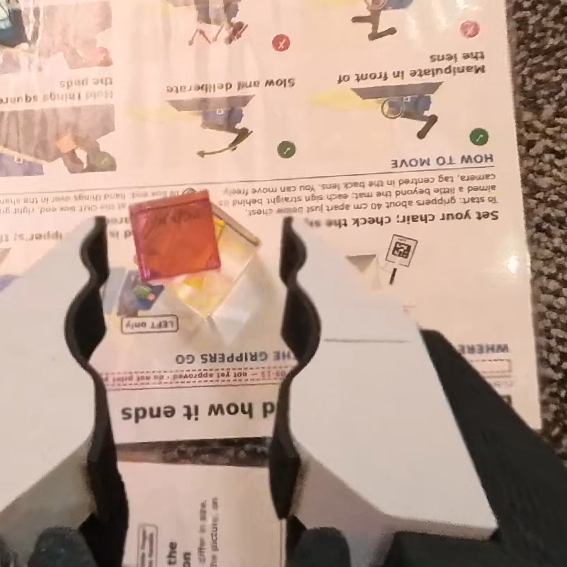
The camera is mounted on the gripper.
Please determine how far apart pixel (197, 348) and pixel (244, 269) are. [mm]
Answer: approx. 43 millimetres
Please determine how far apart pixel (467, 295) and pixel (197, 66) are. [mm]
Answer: approx. 165 millimetres
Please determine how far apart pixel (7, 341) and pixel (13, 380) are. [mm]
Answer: approx. 11 millimetres
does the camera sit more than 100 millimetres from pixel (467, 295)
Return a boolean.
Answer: true
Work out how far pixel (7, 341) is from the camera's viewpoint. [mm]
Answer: approx. 84 millimetres
